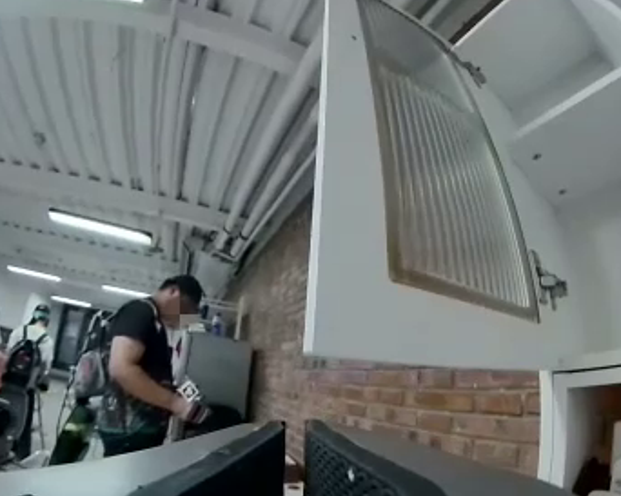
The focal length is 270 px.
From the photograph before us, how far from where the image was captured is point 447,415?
0.60 meters

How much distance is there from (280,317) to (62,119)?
243.3 cm

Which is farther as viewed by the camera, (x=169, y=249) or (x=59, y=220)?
(x=169, y=249)

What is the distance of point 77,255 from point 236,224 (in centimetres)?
291.8

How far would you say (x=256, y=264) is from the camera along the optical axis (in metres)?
2.82

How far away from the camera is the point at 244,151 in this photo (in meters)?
2.15

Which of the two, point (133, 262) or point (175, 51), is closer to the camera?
point (175, 51)

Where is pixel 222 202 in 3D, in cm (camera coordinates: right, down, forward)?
(-91.2, -48.9, 279.1)

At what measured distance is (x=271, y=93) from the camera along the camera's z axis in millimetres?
1689

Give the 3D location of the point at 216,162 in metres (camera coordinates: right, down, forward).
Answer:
(-0.793, -0.751, 2.274)

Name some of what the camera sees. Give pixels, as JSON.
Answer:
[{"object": "cabinet door", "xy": [416, 173]}]

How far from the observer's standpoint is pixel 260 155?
165.0 cm

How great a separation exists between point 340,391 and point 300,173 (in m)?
1.32

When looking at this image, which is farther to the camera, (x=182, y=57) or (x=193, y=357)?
(x=193, y=357)

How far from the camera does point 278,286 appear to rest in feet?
6.68

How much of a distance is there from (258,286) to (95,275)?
9.418 ft

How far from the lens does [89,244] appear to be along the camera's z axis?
11.170ft

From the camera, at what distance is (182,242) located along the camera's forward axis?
324.2 cm
